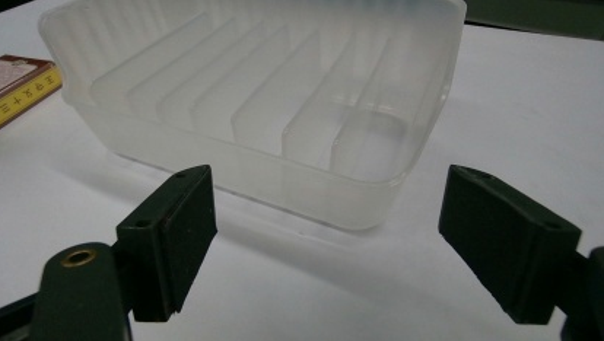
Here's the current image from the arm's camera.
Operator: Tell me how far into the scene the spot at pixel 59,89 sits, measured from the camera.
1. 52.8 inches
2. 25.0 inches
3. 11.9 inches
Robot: 3. 11.9 inches
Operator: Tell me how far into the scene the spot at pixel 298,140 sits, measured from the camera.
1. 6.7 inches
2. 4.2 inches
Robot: 1. 6.7 inches
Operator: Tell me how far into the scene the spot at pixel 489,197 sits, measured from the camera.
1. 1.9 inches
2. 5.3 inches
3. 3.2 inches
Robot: 3. 3.2 inches
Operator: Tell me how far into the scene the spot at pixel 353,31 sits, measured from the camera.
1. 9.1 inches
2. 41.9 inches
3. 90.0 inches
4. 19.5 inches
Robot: 1. 9.1 inches
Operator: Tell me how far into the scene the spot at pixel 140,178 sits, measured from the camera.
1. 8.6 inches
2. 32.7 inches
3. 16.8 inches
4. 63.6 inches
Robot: 1. 8.6 inches
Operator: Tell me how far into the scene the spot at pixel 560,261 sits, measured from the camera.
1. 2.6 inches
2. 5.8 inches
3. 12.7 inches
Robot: 1. 2.6 inches
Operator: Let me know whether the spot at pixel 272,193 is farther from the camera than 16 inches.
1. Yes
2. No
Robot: 2. No
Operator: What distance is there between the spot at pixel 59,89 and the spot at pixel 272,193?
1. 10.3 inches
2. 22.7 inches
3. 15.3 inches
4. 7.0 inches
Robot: 1. 10.3 inches
